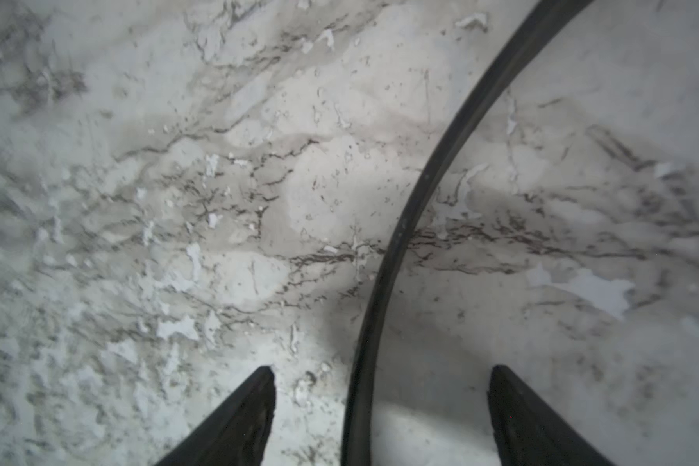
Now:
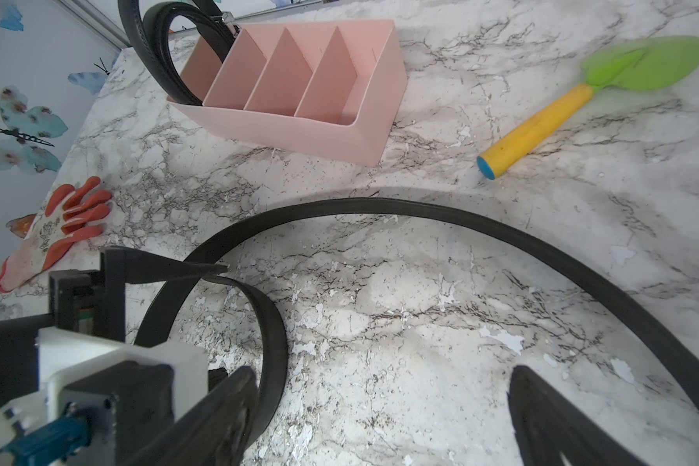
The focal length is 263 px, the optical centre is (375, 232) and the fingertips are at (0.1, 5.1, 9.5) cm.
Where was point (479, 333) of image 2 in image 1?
[526, 279]
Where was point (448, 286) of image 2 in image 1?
[455, 181]
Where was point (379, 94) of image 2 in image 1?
out of view
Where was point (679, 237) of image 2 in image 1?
out of view
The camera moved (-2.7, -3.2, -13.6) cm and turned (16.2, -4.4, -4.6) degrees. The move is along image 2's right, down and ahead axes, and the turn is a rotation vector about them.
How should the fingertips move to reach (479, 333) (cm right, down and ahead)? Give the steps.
Same point in image 1: (526, 279)
Lens distortion: small
Without the rotation = (526, 279) rotated by (-16.2, 4.4, 4.6) degrees = (565, 383)
Disparity in x = 565 - 479 = 86 px
Pixels from centre = 565 - 375 = 190 px
Depth = (focal length * move right - pixels from centre * move ahead) / disparity = (263 * (-2.7) - 190 * (-13.6)) / 86 = (-710.1 - (-2584)) / 86 = 1873.9 / 86 = 21.8 cm
Right of the camera ≈ 8.6 cm
Down from the camera ≈ 7.8 cm
Offset = (right, down, depth) - fingertips = (8.6, 7.8, 21.8) - (0.1, 5.1, 9.5) = (8.5, 2.7, 12.3) cm
Between the fingers? no
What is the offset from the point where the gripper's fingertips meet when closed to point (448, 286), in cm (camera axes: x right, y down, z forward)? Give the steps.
Same point in image 1: (455, 181)
Lens distortion: small
Without the rotation = (455, 181) rotated by (-16.2, 4.4, 4.6) degrees = (478, 263)
Disparity in x = 478 - 448 = 30 px
Pixels from centre = 478 - 375 = 103 px
Depth = (focal length * move right - pixels from centre * move ahead) / disparity = (263 * (-2.7) - 103 * (-13.6)) / 30 = (-710.1 - (-1400.8)) / 30 = 690.7 / 30 = 23.0 cm
Right of the camera ≈ 6.4 cm
Down from the camera ≈ 4.4 cm
Offset = (right, down, depth) - fingertips = (6.4, 4.4, 23.0) - (0.1, 5.1, 9.5) = (6.3, -0.7, 13.5) cm
Between the fingers? no
